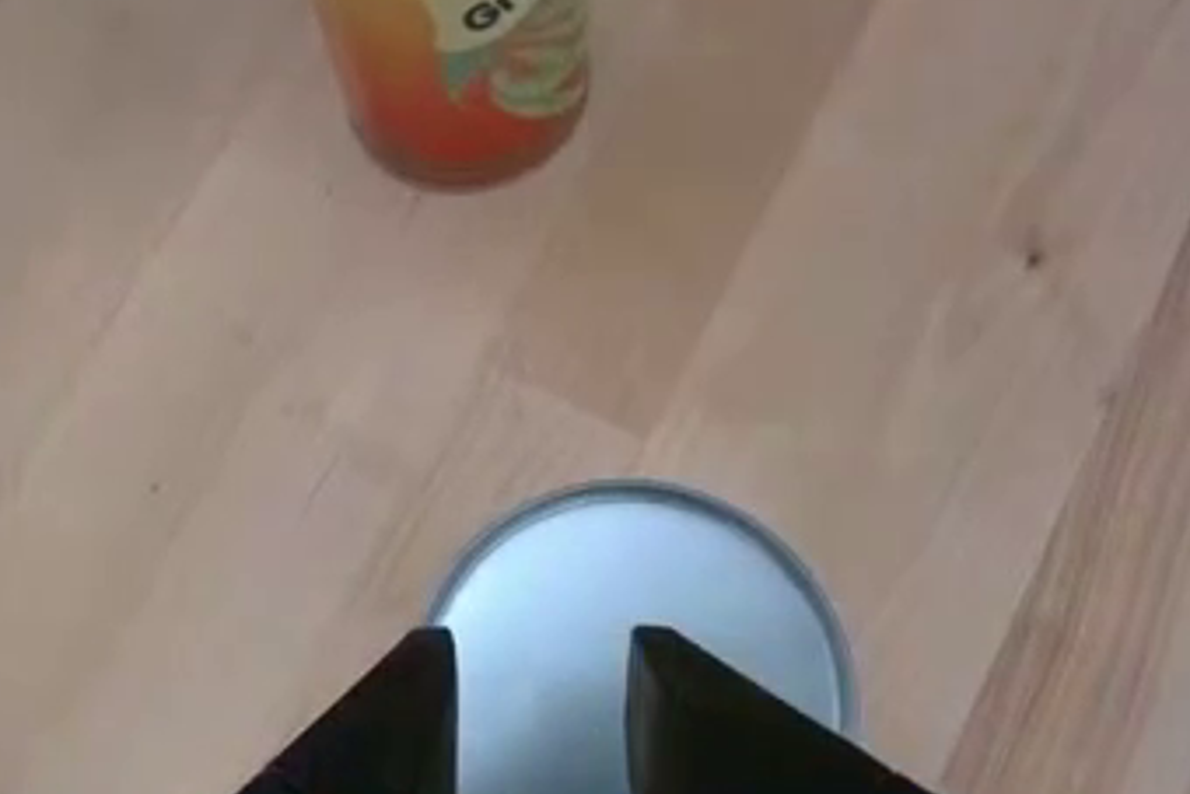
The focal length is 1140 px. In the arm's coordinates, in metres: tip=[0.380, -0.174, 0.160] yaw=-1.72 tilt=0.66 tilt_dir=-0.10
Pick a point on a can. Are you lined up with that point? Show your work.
Can: at (551, 673)
Going straight down, the gripper lands at: (518, 728)
Offset right in the picture ≈ 0.006 m
Offset up in the picture ≈ 0.008 m
Picture right, in the arm's axes = (cos(yaw), sin(yaw)) = (cos(-1.72), sin(-1.72)) = (-0.149, -0.989)
Picture up, in the arm's axes = (-sin(yaw), cos(yaw)) = (0.989, -0.149)
Move = offset right × picture right + offset up × picture up = 0.006 × (-0.149, -0.989) + 0.008 × (0.989, -0.149) = (0.007, -0.007) m
New position = tip + move = (0.380, -0.174) + (0.007, -0.007) = (0.387, -0.181) m
Distance to move = √(0.007² + (-0.007)²) = 0.010 m
Lined up (within 0.02 m)? 0.010 < 0.02, so yes
